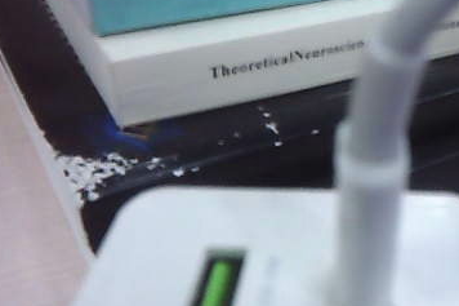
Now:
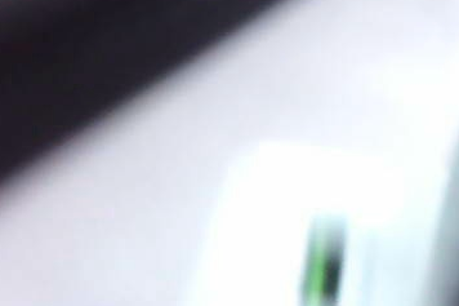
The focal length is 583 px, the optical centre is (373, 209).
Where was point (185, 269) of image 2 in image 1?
out of view
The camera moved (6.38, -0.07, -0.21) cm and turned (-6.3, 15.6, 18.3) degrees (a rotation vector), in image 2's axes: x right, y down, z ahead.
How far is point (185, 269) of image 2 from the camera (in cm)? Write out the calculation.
In image 1: out of view, so can't triangulate
Depth ~ 19.1 cm
